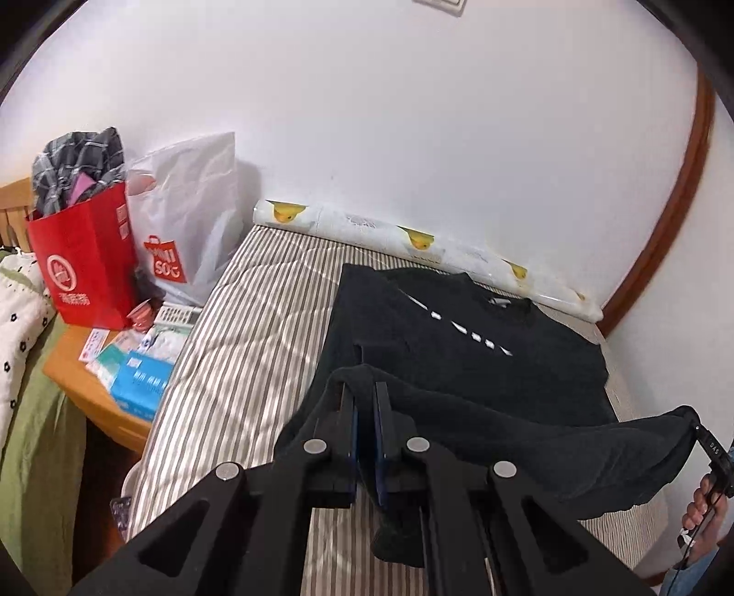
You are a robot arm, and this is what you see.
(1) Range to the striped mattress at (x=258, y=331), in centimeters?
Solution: 31.4 cm.
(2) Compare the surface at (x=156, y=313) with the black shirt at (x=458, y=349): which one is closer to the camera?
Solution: The black shirt at (x=458, y=349).
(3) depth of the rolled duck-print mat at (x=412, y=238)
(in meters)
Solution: 0.507 m.
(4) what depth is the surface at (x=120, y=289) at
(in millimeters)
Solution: 382 mm.
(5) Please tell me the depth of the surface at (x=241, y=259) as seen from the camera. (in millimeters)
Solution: 394 mm.
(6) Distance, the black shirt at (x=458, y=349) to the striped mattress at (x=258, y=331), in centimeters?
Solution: 25.2 cm.
